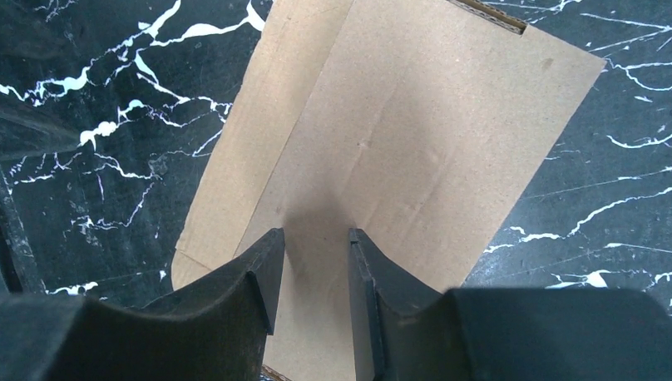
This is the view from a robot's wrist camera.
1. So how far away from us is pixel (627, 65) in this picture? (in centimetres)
Looks like 16.6 cm.
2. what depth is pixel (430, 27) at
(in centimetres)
About 12.9 cm.
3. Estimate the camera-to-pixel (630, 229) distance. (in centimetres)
Roughly 17.6 cm.
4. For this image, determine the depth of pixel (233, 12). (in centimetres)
About 19.5 cm from the camera.
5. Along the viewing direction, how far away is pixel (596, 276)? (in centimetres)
18.3 cm, roughly.
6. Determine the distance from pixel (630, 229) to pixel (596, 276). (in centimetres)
2.8 cm
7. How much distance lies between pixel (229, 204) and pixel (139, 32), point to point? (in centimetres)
roughly 11.2 cm
